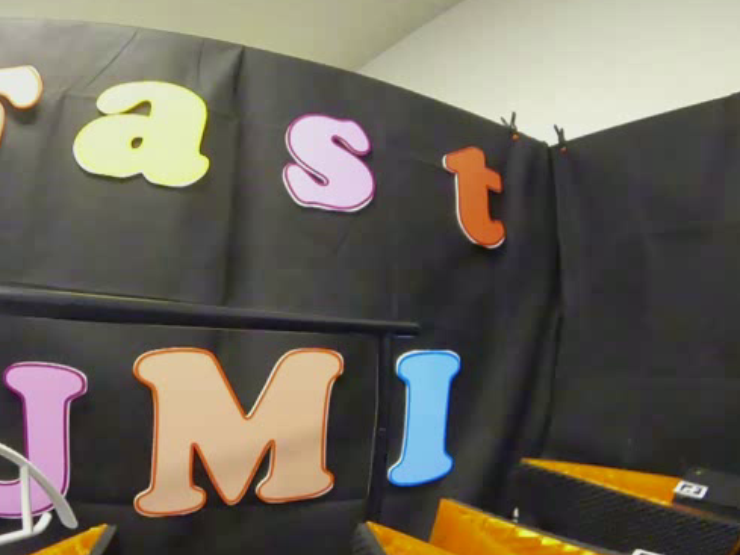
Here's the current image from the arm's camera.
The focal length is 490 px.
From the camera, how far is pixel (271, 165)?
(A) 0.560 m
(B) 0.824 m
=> (B) 0.824 m
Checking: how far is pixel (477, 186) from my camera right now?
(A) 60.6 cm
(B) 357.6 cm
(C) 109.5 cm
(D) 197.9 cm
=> (C) 109.5 cm
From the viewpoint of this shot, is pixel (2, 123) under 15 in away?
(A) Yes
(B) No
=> (B) No
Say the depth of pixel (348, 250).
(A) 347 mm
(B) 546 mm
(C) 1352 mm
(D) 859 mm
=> (D) 859 mm
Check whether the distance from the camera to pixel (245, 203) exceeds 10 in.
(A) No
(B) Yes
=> (B) Yes
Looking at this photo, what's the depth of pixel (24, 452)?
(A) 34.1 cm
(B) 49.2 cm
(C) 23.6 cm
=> (B) 49.2 cm
